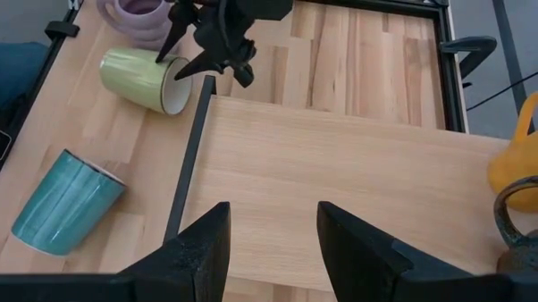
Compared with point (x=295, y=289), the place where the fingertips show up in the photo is higher.
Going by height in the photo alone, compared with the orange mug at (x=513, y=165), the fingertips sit lower.
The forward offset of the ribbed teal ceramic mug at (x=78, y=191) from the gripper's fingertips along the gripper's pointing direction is 225mm.
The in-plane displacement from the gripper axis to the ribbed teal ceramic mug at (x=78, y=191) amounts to 224mm left and 104mm down.
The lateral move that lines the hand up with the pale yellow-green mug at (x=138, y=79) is 179mm left.
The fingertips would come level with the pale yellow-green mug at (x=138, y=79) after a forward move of 351mm.
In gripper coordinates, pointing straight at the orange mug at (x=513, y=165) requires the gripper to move down.
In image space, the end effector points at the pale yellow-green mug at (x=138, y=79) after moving up.
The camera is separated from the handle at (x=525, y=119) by 302mm.
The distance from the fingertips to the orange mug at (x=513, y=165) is 324mm.
